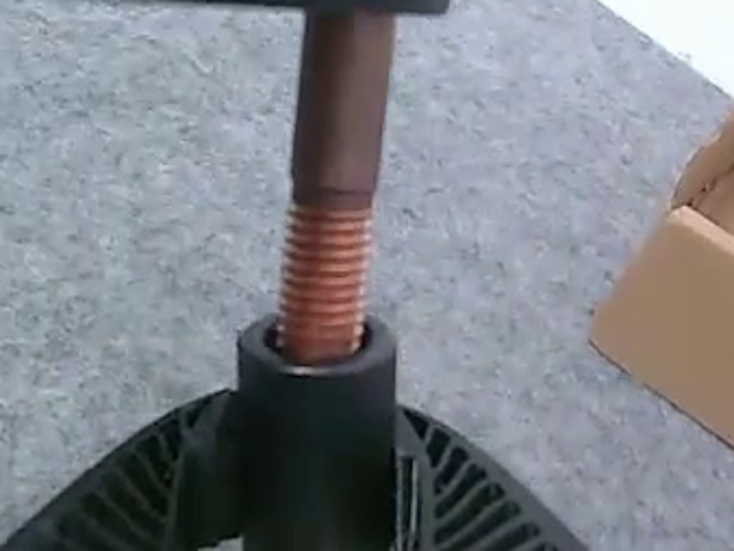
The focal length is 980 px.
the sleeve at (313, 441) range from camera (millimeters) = 115
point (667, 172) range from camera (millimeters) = 443
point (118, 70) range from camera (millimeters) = 383
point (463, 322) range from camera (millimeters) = 346
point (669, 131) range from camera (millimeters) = 467
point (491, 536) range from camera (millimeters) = 101
